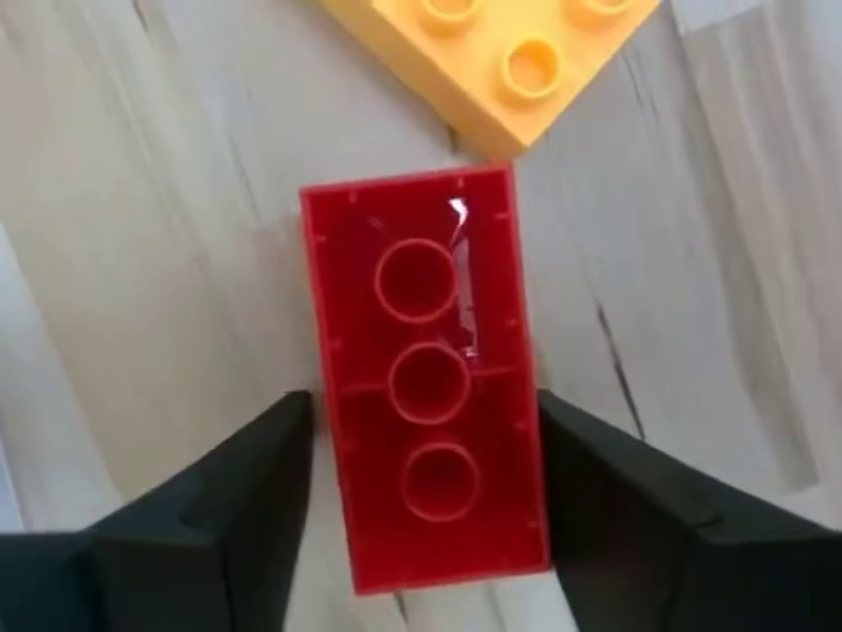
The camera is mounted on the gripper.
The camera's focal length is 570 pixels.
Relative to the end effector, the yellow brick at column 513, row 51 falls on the right.
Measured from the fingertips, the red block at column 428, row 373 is 2 cm away.
